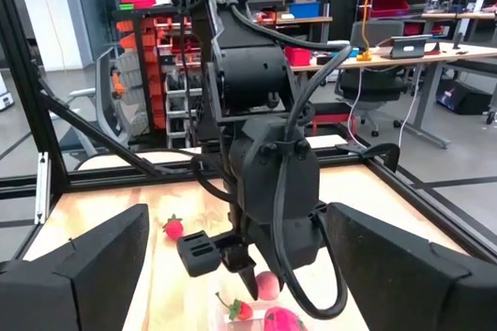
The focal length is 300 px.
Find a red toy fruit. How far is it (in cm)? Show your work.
Position in the image: (278, 317)
Edges: (264, 319), (299, 319)
Span in pixels = 299 − 264 = 35 px
Physical span ≈ 3.8 cm
Depth = focal length × physical span / span in pixels = 300 × 3.8 / 35 = 32.6 cm
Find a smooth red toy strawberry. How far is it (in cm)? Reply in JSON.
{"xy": [240, 310], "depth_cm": 39.5}
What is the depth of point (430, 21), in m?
3.323
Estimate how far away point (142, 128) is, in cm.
267.2
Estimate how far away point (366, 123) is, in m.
3.091
